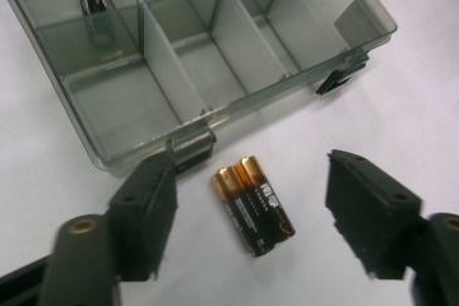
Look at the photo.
Width across the battery @ (258,241), please. Use cm. Number only. -> 1.3
So how far away from us is the battery @ (258,241) in this picture, in cm? Number only. -> 14.3
How much distance lies between the smoke-grey compartment box @ (165,66) and the battery @ (258,241), point to point, in cm? Number only. -> 10.2
Longest side of the battery @ (258,241) — how long, in cm? Number only. -> 4.9
